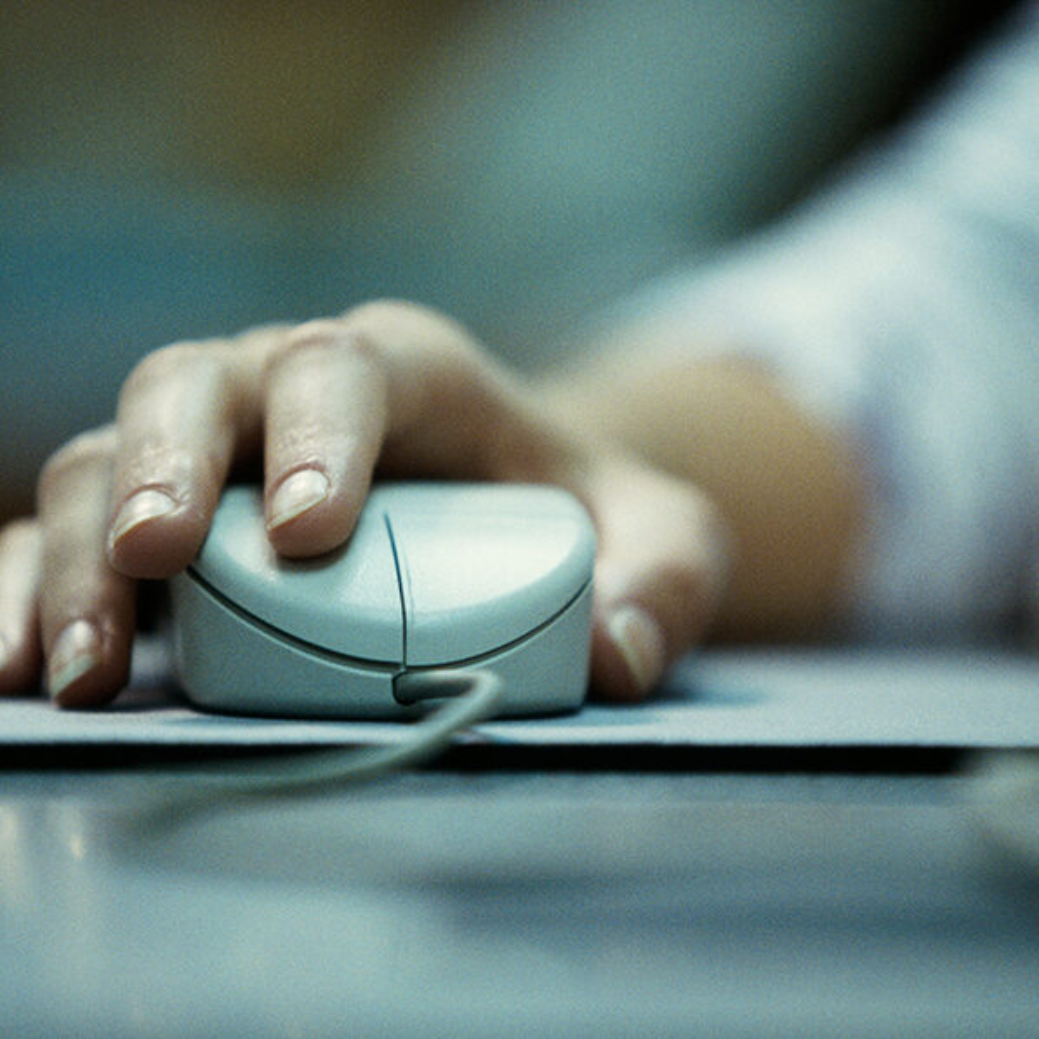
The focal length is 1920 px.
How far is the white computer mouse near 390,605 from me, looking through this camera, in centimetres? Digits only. 28.9
